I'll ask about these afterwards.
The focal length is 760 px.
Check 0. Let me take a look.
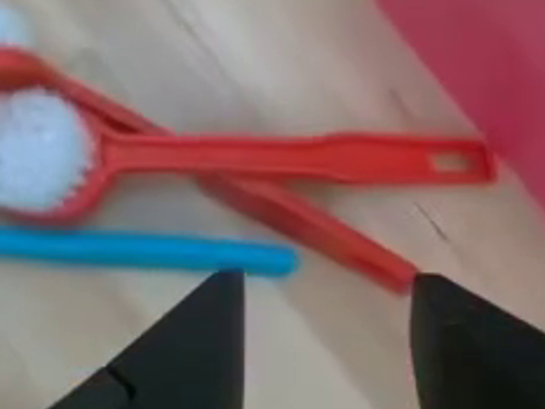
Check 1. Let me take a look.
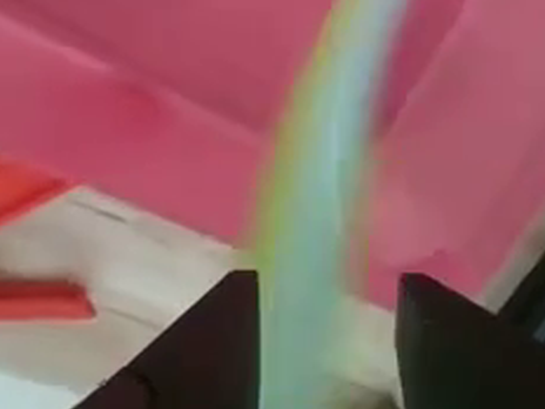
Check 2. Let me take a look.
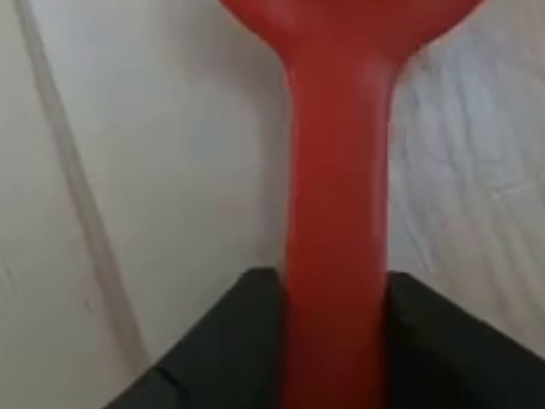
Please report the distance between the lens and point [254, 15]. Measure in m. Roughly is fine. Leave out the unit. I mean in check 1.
0.22
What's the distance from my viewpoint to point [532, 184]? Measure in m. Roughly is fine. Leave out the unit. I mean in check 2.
0.12
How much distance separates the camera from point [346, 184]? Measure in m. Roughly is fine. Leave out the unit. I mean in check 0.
0.31
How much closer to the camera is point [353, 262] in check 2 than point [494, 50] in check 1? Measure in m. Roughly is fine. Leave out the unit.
0.15
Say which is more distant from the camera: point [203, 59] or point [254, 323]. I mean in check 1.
point [203, 59]
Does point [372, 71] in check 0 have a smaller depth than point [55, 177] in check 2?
no
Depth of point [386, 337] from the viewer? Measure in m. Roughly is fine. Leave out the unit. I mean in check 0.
0.31
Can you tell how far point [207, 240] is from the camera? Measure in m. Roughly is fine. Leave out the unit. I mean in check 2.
0.11
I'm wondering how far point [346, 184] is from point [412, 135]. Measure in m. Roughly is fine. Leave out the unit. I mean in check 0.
0.03
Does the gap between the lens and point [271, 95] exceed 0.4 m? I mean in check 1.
no
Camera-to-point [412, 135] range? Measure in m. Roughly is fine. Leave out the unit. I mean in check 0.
0.31
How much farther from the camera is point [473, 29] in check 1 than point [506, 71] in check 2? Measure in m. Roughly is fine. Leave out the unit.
0.13
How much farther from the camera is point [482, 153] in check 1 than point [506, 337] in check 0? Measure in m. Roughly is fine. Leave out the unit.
0.18
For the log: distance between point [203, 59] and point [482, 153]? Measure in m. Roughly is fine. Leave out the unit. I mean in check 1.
0.11
